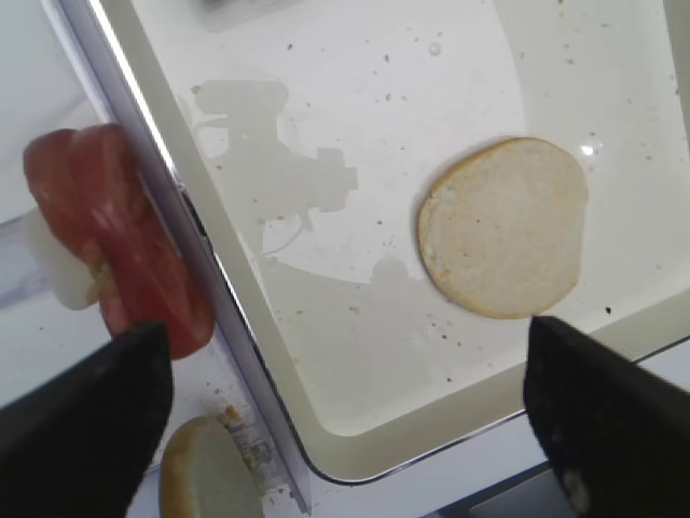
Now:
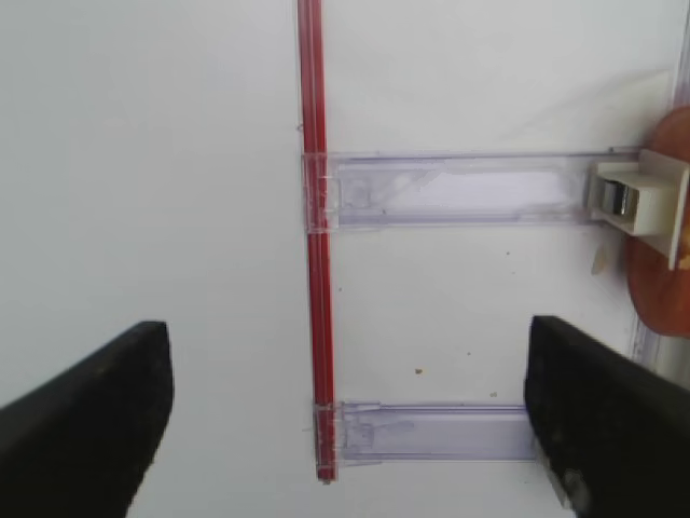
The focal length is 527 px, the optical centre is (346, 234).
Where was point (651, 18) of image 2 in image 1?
[30, 58]
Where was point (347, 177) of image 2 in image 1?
out of view
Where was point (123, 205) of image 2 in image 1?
out of view
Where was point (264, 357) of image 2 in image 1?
out of view
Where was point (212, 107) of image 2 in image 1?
out of view
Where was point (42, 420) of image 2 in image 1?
on the gripper
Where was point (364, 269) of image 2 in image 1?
out of view
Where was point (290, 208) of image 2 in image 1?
out of view
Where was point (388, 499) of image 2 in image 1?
out of view
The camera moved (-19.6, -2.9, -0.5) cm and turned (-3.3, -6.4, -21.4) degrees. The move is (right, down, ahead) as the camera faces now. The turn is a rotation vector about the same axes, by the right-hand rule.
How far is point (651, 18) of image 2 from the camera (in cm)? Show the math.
In image 1: (30, 58)
Lens distortion: small
Without the rotation = (30, 58) rotated by (3.3, 6.4, 21.4) degrees = (184, -57)
Disparity in x = 184 - 651 = -467 px
Pixels from centre = 184 - 346 = -162 px
Depth = (focal length * move right - pixels from centre * move ahead) / disparity = (527 * (-19.6) - (-162) * (-0.5)) / (-467) = (-10329.2 - 81) / (-467) = -10410.2 / (-467) = 22.3 cm
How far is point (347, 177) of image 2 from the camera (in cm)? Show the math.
In image 1: out of view, so can't triangulate
Estimated depth ~ 25.2 cm
